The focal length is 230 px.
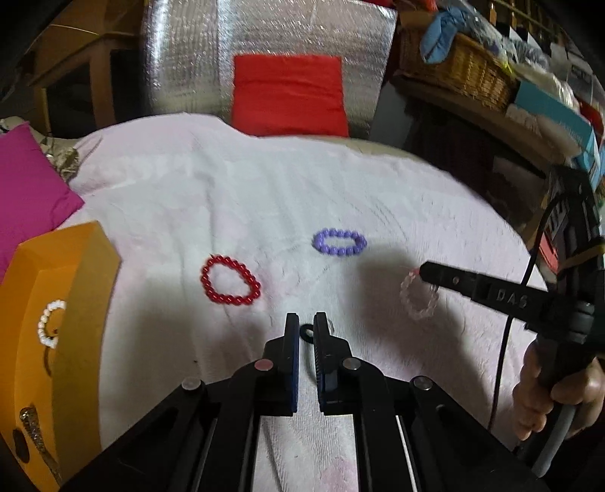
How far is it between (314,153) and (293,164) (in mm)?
85

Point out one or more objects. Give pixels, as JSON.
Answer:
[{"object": "clear bracelet", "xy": [418, 298]}, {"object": "purple bracelet", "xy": [339, 242]}, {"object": "orange box", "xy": [64, 302]}, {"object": "red bracelet", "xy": [230, 280]}]

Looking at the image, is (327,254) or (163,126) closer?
(327,254)

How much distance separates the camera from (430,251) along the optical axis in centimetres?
28.6

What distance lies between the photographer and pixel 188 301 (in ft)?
0.66

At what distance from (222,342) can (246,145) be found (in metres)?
0.43

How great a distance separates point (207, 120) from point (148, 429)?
2.054 feet

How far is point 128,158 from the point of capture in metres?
0.38

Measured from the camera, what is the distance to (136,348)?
0.524 feet

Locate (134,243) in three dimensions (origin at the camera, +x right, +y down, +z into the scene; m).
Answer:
(-0.214, -0.020, 0.240)

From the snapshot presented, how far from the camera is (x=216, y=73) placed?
64.0 centimetres

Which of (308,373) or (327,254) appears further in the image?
(327,254)

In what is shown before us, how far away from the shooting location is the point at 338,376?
0.261 ft

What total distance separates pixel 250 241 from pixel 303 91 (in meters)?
0.67

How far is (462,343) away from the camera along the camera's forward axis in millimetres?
192

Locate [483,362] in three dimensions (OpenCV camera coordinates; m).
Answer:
(0.197, 0.111, 0.175)

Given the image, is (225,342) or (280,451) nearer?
(280,451)

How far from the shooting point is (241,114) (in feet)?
2.02
